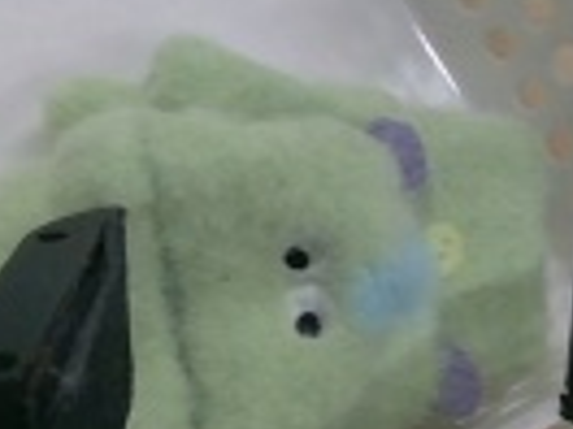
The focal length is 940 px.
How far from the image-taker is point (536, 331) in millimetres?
199

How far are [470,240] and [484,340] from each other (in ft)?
0.068

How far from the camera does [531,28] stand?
0.742 ft

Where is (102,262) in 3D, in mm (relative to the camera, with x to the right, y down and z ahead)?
(-19, 5, 95)

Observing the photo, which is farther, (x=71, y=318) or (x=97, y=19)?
(x=97, y=19)

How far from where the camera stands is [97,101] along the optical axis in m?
0.195

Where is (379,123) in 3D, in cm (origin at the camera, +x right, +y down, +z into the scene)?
(1.8, -1.8, 18.4)

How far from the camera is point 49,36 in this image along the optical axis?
0.214 m

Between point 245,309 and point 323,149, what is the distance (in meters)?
0.031

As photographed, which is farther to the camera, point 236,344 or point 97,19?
point 97,19

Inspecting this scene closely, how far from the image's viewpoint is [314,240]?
154mm

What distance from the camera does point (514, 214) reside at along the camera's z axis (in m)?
0.198

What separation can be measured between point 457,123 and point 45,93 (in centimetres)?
9.0

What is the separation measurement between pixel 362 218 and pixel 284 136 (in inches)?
0.75

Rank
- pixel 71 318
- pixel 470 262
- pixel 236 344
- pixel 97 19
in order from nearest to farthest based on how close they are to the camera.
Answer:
1. pixel 71 318
2. pixel 236 344
3. pixel 470 262
4. pixel 97 19

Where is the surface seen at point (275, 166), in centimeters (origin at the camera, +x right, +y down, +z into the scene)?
(-0.2, -0.8, 15.3)

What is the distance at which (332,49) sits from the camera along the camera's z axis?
24.2 cm

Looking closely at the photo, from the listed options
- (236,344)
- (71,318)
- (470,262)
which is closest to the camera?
(71,318)

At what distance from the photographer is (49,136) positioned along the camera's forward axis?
20.4 centimetres

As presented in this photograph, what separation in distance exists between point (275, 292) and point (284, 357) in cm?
1.0

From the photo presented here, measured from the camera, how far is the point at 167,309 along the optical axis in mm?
151

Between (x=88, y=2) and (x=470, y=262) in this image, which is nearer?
(x=470, y=262)
